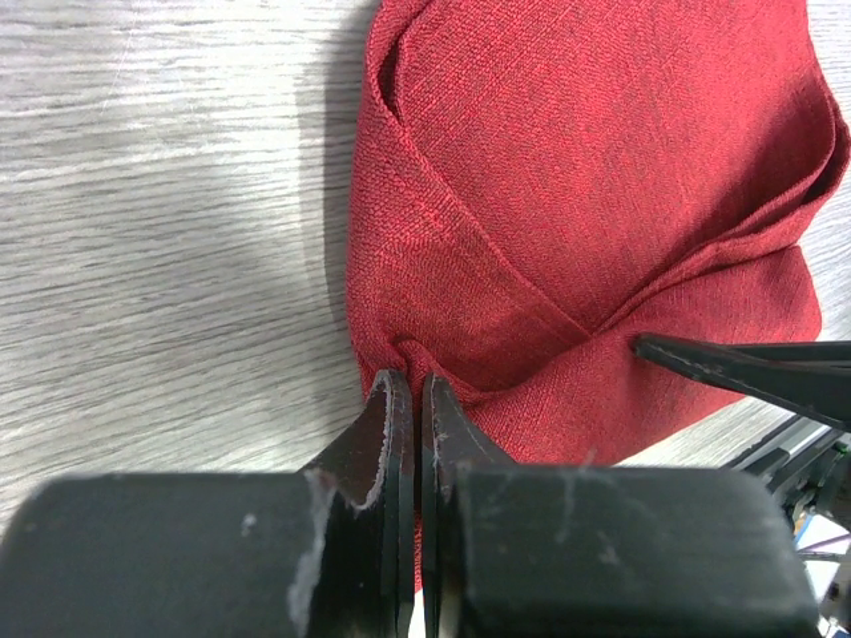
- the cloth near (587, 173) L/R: Right
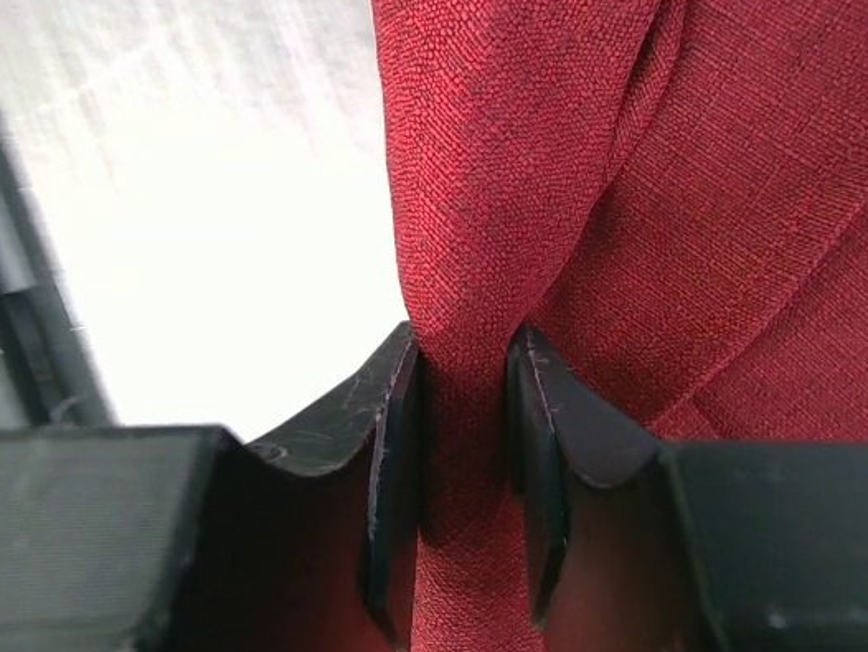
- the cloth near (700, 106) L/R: Right
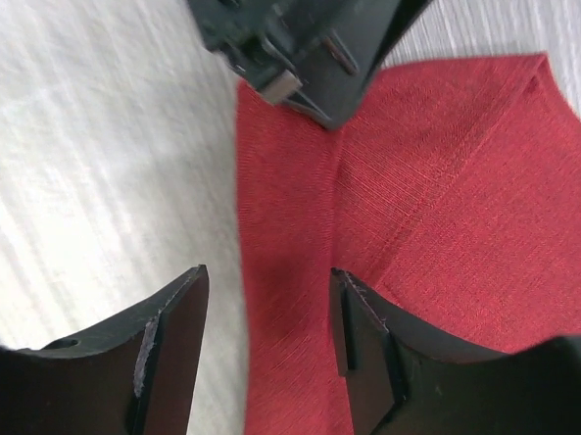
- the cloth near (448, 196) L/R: Right
